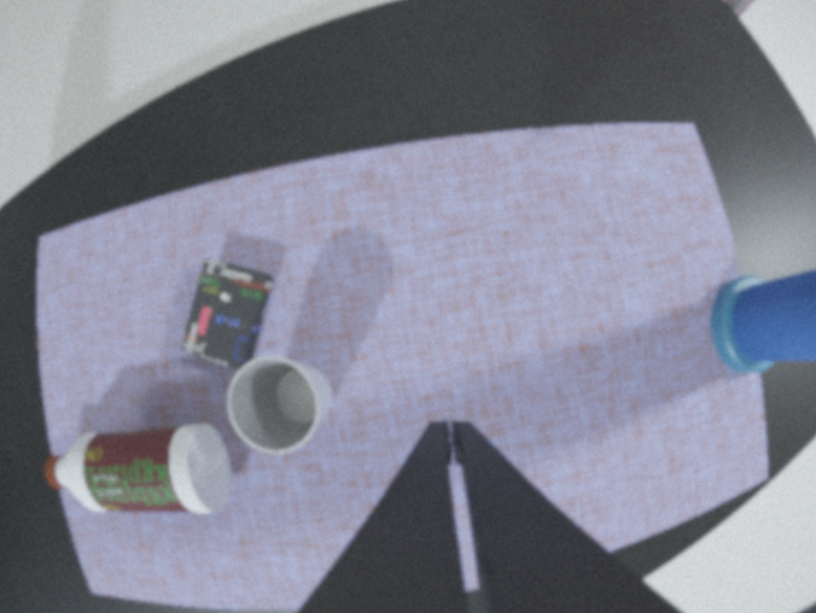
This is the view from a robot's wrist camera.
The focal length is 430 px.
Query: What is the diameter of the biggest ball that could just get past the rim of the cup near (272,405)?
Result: 0.054 m.
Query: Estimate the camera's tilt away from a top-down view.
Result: 7°.
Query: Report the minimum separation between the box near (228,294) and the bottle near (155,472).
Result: 0.047 m.
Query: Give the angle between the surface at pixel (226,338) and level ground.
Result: 0°.
